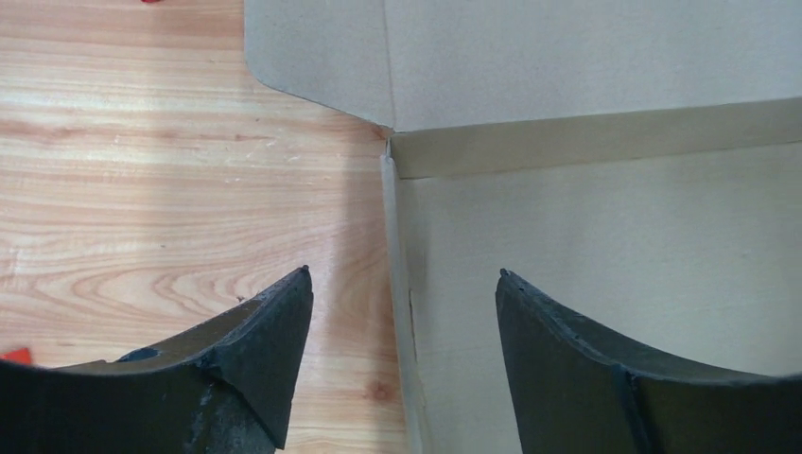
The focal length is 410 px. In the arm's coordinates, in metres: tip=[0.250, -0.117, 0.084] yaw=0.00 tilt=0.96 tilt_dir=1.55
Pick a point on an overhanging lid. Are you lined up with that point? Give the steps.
Overhanging lid: pixel (416, 63)
Spot straight below the gripper: (402, 272)
Gap right in the image ~ 0.004 m
Gap up in the image ~ 0.087 m
Image right, in the arm's axes = (cos(yaw), sin(yaw)) = (cos(0.00), sin(0.00)) = (1.000, 0.000)
Image up, in the arm's axes = (-sin(yaw), cos(yaw)) = (0.000, 1.000)
Move = gap right * image right + gap up * image up = 0.004 * (1.000, 0.000) + 0.087 * (0.000, 1.000) = (0.004, 0.087) m
Goal = tip + move = (0.250, -0.117) + (0.004, 0.087) = (0.254, -0.030) m
Distance to move = sqrt(0.004**2 + 0.087**2) = 0.087 m
Lined up (within 0.02 m)? 0.087 >= 0.02, so no
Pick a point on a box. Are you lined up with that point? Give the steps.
Box: pixel (591, 161)
Spot straight below the gripper: (402, 272)
Gap right in the image ~ 0.105 m
Gap up in the image ~ 0.062 m
Image right, in the arm's axes = (cos(yaw), sin(yaw)) = (cos(0.00), sin(0.00)) = (1.000, 0.000)
Image up, in the arm's axes = (-sin(yaw), cos(yaw)) = (0.000, 1.000)
Move = gap right * image right + gap up * image up = 0.105 * (1.000, 0.000) + 0.062 * (0.000, 1.000) = (0.105, 0.062) m
Goal = tip + move = (0.250, -0.117) + (0.105, 0.062) = (0.355, -0.055) m
Distance to move = sqrt(0.105**2 + 0.062**2) = 0.122 m
Lined up (within 0.02 m)? 0.122 >= 0.02, so no
